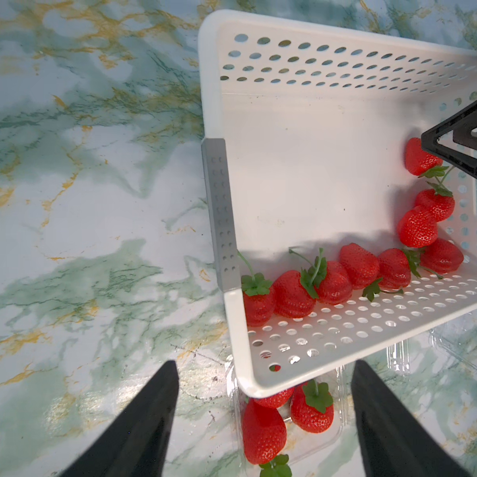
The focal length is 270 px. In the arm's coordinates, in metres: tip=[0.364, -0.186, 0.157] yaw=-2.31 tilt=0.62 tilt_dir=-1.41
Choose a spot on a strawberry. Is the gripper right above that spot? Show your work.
Strawberry: at (312, 410)
Spot straight below the gripper: (190, 289)
Offset right in the picture ≈ 0.102 m
Offset up in the picture ≈ -0.105 m
Picture right, in the arm's axes = (cos(yaw), sin(yaw)) = (cos(-2.31), sin(-2.31)) = (-0.674, -0.739)
Picture up, in the arm's axes = (-sin(yaw), cos(yaw)) = (0.739, -0.674)
Move = offset right * picture right + offset up * picture up = 0.102 * (-0.674, -0.739) + (-0.105) * (0.739, -0.674) = (-0.146, -0.005) m
New position = tip + move = (0.364, -0.186) + (-0.146, -0.005) = (0.218, -0.191) m
Distance to move = sqrt((-0.146)^2 + (-0.005)^2) = 0.146 m
Lined up (within 0.02 m)? 0.146 >= 0.02, so no
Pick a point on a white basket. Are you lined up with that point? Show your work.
White basket: at (312, 184)
Spot straight below the gripper: (190, 289)
Offset right in the picture ≈ 0.118 m
Offset up in the picture ≈ 0.089 m
Picture right, in the arm's axes = (cos(yaw), sin(yaw)) = (cos(-2.31), sin(-2.31)) = (-0.674, -0.739)
Picture up, in the arm's axes = (-sin(yaw), cos(yaw)) = (0.739, -0.674)
Move = offset right * picture right + offset up * picture up = 0.118 * (-0.674, -0.739) + 0.089 * (0.739, -0.674) = (-0.014, -0.147) m
New position = tip + move = (0.364, -0.186) + (-0.014, -0.147) = (0.350, -0.333) m
Distance to move = sqrt((-0.014)^2 + (-0.147)^2) = 0.148 m
Lined up (within 0.02 m)? 0.148 >= 0.02, so no
